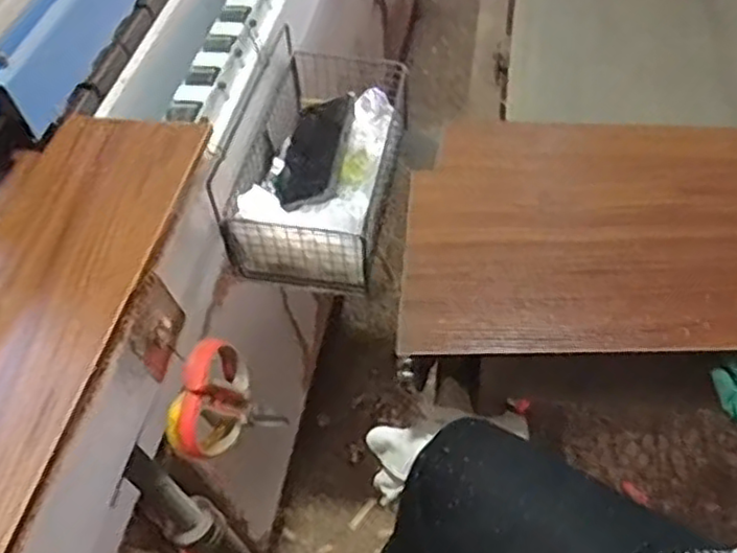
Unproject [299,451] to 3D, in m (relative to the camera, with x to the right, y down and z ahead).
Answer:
(-0.128, 0.338, 1.374)

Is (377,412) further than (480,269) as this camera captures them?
Yes

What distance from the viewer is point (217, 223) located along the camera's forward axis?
2.085ft

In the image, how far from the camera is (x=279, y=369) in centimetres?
123.2

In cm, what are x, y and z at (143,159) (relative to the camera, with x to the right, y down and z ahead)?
(-16.7, -8.8, 55.6)

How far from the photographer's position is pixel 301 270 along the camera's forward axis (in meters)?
0.673

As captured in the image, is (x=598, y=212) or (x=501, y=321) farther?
(x=598, y=212)

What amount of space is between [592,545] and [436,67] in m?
1.513

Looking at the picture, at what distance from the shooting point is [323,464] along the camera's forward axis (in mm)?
1375

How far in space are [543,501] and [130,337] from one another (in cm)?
34.0

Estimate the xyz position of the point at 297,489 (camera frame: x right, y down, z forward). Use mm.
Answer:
(-129, 400, 1335)

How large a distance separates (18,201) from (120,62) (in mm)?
174

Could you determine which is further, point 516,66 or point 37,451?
point 516,66

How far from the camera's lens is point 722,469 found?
1223 millimetres

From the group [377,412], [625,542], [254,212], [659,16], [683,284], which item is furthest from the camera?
[377,412]

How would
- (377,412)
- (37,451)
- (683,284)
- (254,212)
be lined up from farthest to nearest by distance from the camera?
(377,412) > (254,212) > (683,284) > (37,451)

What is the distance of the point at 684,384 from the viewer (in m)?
0.662

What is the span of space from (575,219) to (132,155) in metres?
0.400

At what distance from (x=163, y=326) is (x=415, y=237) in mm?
244

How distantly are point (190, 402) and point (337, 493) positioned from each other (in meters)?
0.841

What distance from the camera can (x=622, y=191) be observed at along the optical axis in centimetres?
68.7

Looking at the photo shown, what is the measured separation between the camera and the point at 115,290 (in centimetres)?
49.1

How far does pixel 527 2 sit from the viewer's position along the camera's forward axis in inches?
38.61
